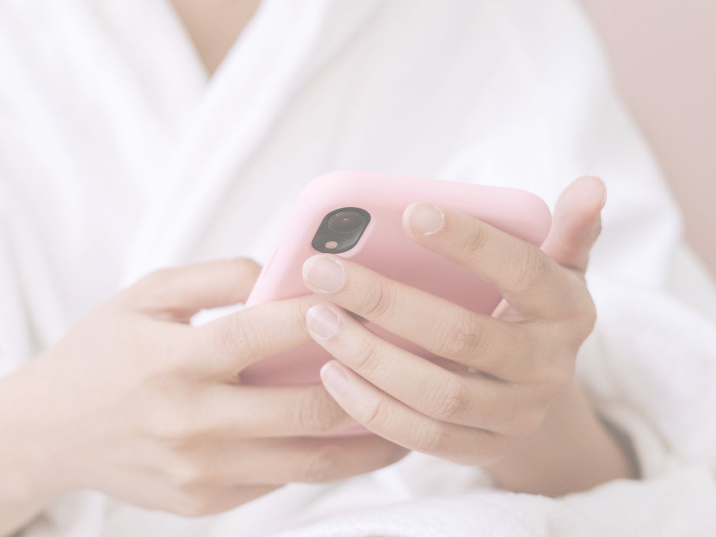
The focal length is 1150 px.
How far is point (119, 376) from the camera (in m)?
0.363
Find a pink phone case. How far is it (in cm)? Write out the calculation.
Location: (386, 251)
Edges: (247, 305), (534, 194)
Size in pixels = sqrt((534 - 247)^2 + (305 - 194)^2) = 308 px
Physical size: about 8.3 cm
Depth = focal length * physical size / size in pixels = 1150 * 8.3 / 308 = 31.0 cm
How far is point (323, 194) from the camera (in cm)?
29.0
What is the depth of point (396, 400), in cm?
32.7
